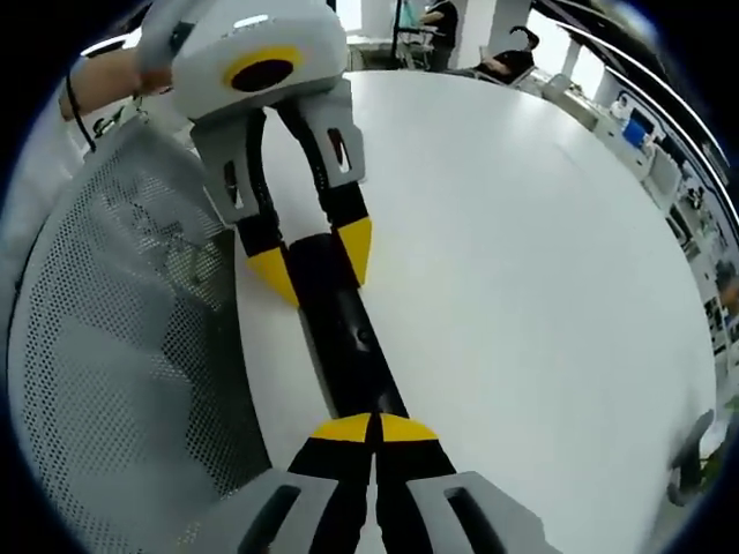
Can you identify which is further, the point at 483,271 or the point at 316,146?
the point at 483,271

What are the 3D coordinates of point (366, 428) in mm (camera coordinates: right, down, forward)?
(-2, 54, 87)

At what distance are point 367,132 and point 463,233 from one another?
199 mm

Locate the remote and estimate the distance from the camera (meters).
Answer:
[346,335], 0.139 meters

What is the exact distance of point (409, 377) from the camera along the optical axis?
14.5 cm

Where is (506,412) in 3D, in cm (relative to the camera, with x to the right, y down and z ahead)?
(9.1, 8.0, 13.3)

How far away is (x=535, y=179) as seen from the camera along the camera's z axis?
244 mm

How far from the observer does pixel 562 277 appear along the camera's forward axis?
179 millimetres

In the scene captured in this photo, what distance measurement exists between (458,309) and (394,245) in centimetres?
7.0

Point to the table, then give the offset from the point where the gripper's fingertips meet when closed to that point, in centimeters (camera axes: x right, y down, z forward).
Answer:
(519, 254), offset (12.1, -9.2, 6.0)

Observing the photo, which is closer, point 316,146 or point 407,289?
point 316,146

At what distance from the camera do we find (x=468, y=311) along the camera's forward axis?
16.5cm

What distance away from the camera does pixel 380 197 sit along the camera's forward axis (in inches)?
8.31

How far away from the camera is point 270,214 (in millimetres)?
122

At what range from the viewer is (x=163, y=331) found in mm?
124

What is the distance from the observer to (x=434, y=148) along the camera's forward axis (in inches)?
10.08

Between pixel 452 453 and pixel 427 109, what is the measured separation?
1.532 feet

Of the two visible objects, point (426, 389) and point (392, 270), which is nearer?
point (426, 389)

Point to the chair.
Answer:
[116, 346]

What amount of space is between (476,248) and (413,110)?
0.976ft
